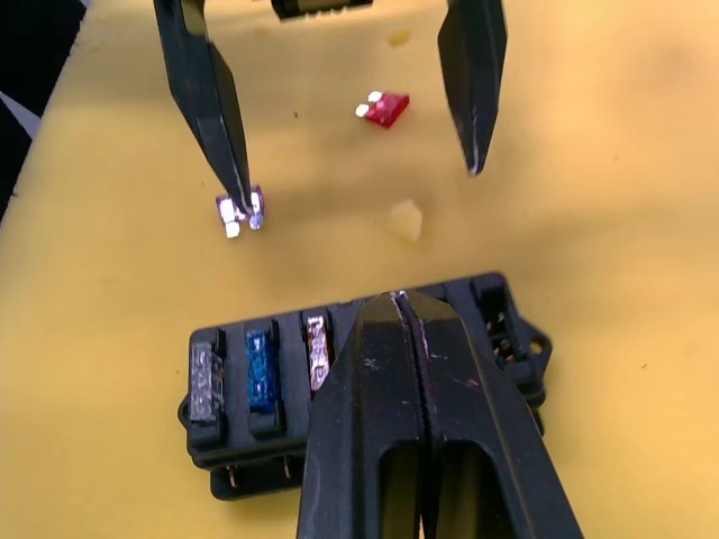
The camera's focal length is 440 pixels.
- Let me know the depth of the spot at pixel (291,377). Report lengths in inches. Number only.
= 4.7
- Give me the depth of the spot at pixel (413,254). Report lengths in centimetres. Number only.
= 15.8
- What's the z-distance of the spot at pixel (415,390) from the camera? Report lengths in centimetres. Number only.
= 6.3
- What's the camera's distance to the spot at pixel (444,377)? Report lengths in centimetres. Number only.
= 6.5
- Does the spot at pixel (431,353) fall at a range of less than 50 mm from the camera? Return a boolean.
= false
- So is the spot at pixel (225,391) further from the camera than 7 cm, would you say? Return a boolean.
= true
